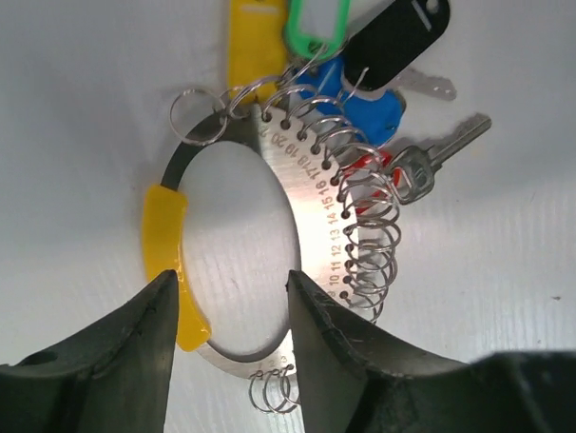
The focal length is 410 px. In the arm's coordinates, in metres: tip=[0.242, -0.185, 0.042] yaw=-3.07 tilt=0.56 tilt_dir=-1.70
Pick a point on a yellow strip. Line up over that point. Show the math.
Yellow strip: pixel (247, 23)
Where the gripper would land: (222, 244)
Gap right in the picture ≈ 0.009 m
Gap up in the picture ≈ 0.089 m
Picture right, in the arm's axes = (cos(yaw), sin(yaw)) = (cos(-3.07), sin(-3.07)) = (-0.997, -0.072)
Picture up, in the arm's axes = (-sin(yaw), cos(yaw)) = (0.072, -0.997)
Move = gap right * picture right + gap up * picture up = 0.009 * (-0.997, -0.072) + 0.089 * (0.072, -0.997) = (-0.003, -0.089) m
New position = tip + move = (0.242, -0.185) + (-0.003, -0.089) = (0.239, -0.274) m
Length of the move = sqrt((-0.003)^2 + (-0.089)^2) = 0.089 m
Lined up before moving (within 0.02 m)? 0.089 >= 0.02, so no
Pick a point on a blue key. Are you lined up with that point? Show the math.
Blue key: pixel (373, 114)
Where the gripper would land: (222, 244)
Gap right in the picture ≈ 0.060 m
Gap up in the picture ≈ 0.056 m
Picture right, in the arm's axes = (cos(yaw), sin(yaw)) = (cos(-3.07), sin(-3.07)) = (-0.997, -0.072)
Picture up, in the arm's axes = (-sin(yaw), cos(yaw)) = (0.072, -0.997)
Move = gap right * picture right + gap up * picture up = 0.060 * (-0.997, -0.072) + 0.056 * (0.072, -0.997) = (-0.056, -0.060) m
New position = tip + move = (0.242, -0.185) + (-0.056, -0.060) = (0.186, -0.245) m
Length of the move = sqrt((-0.056)^2 + (-0.060)^2) = 0.082 m
Lined up (within 0.02 m)? 0.082 >= 0.02, so no
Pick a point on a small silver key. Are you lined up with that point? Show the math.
Small silver key: pixel (417, 162)
Where the gripper would land: (222, 244)
Gap right in the picture ≈ 0.084 m
Gap up in the picture ≈ 0.036 m
Picture right, in the arm's axes = (cos(yaw), sin(yaw)) = (cos(-3.07), sin(-3.07)) = (-0.997, -0.072)
Picture up, in the arm's axes = (-sin(yaw), cos(yaw)) = (0.072, -0.997)
Move = gap right * picture right + gap up * picture up = 0.084 * (-0.997, -0.072) + 0.036 * (0.072, -0.997) = (-0.081, -0.042) m
New position = tip + move = (0.242, -0.185) + (-0.081, -0.042) = (0.161, -0.227) m
Length of the move = sqrt((-0.081)^2 + (-0.042)^2) = 0.091 m
Lined up (within 0.02 m)? 0.091 >= 0.02, so no
